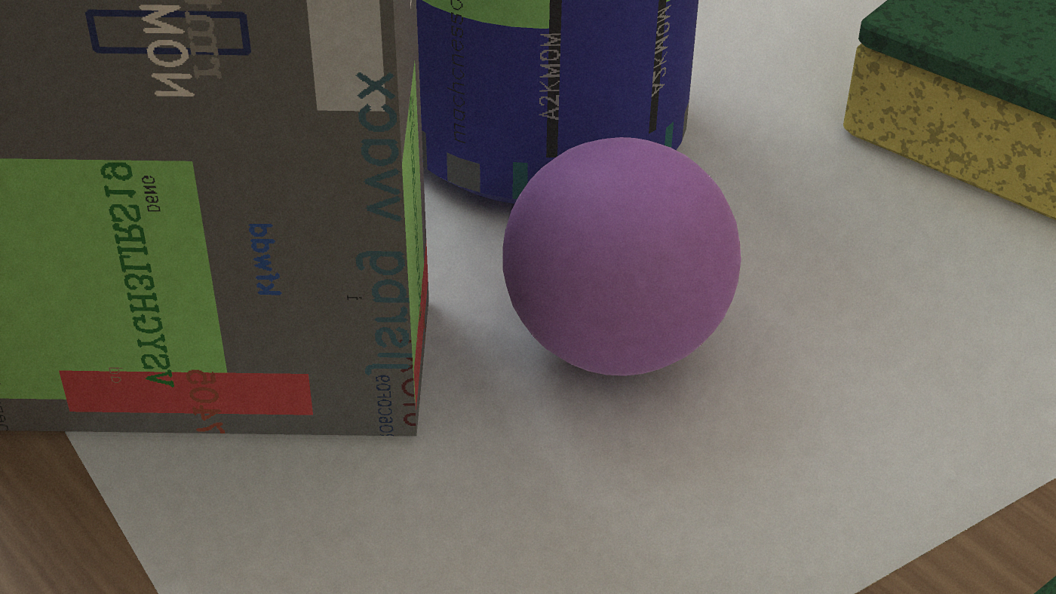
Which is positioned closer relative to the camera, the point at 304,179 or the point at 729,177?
the point at 304,179

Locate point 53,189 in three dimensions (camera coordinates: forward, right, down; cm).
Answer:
(24.7, -7.7, -1.8)

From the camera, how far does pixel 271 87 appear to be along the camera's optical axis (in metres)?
0.234

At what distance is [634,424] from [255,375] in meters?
0.072

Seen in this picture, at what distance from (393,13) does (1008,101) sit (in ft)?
0.528

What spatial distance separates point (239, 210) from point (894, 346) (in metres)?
0.136

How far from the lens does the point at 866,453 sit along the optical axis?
0.928 feet

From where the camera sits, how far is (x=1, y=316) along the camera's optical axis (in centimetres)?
26.5

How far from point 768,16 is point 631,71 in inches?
3.97

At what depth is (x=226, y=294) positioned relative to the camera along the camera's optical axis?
0.261 m

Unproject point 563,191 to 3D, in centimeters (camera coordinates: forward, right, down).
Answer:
(27.4, 0.6, -1.9)

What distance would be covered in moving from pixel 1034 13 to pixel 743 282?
9.6 cm

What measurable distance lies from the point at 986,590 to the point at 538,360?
0.095 metres

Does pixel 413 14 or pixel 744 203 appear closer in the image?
pixel 413 14

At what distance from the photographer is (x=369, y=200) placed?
9.75 inches

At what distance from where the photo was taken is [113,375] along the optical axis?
0.274 m

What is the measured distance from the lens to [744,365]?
301 millimetres

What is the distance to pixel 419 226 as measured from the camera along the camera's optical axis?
28.4 centimetres

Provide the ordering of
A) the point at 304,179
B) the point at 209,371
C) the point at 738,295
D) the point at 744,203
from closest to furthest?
the point at 304,179 → the point at 209,371 → the point at 738,295 → the point at 744,203

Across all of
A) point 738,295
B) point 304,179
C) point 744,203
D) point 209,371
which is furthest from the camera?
point 744,203

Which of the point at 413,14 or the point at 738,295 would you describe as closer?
the point at 413,14

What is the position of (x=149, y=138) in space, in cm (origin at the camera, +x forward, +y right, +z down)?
(24.0, -6.0, -2.5)

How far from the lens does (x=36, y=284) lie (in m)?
0.260
